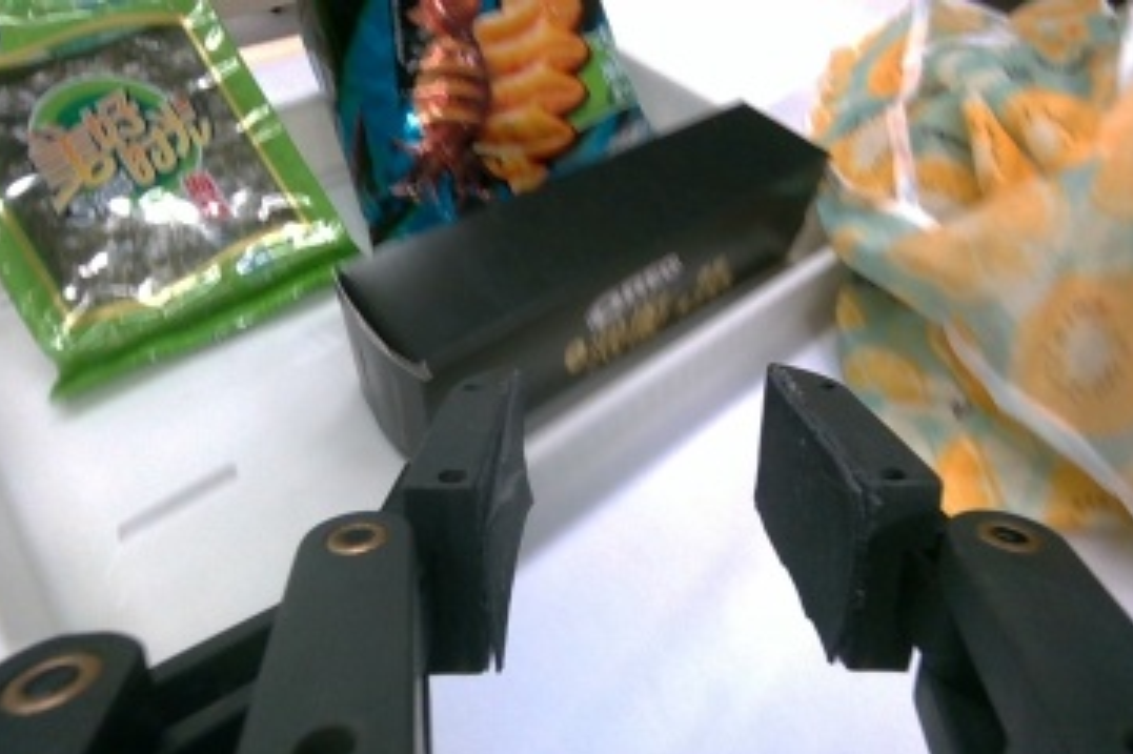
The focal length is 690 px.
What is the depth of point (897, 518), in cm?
7.3
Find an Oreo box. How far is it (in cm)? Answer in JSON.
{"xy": [541, 288], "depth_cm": 20.2}
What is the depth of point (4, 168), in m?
0.224
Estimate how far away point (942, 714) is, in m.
0.068
